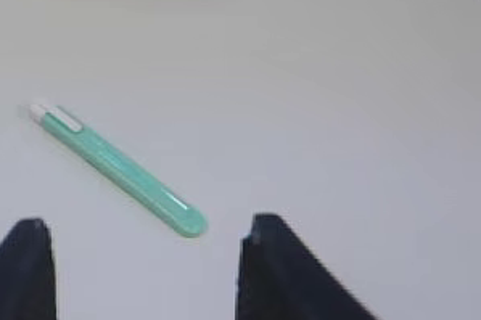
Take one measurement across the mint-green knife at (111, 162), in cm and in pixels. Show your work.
Actual span ≈ 12.6 cm
Edges: (36, 104), (202, 232)
Apparent span = √((202 − 36)² + (232 − 104)²) = 210 px
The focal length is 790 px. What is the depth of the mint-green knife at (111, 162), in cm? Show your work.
Depth = focal length × actual span ÷ apparent span = 790 × 12.6 ÷ 210 = 47.4 cm
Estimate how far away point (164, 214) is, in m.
0.43
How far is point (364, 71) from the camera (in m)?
0.53
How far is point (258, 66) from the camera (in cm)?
52.7
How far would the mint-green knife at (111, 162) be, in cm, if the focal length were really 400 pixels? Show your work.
Depth = focal length × actual span ÷ apparent span = 400 × 12.6 ÷ 210 = 24.0 cm
